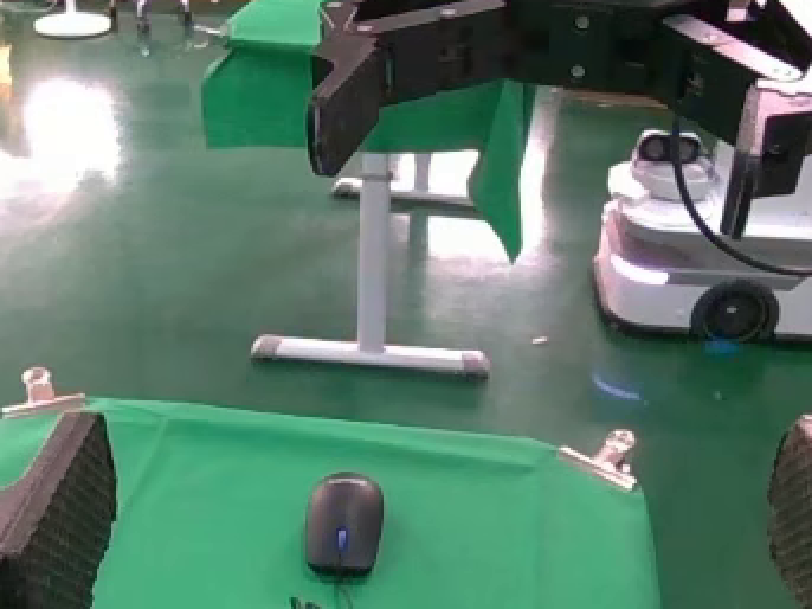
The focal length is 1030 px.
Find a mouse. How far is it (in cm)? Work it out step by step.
Position in the image: (346, 501)
Edges: (344, 472), (344, 577)
Span in the image = 577 - 472 = 105 px
True span ≈ 8.4 cm
Depth = focal length × true span / span in the image = 1030 × 8.4 / 105 = 82.4 cm
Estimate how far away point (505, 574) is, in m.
0.792
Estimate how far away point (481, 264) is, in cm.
275.9
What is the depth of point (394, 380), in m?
2.289
